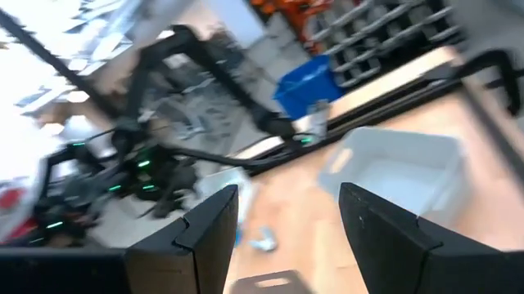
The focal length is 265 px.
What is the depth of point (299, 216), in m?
0.541
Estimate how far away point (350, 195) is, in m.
0.094
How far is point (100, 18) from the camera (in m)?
3.820
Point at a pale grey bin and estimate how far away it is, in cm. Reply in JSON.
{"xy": [401, 172], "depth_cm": 44.9}
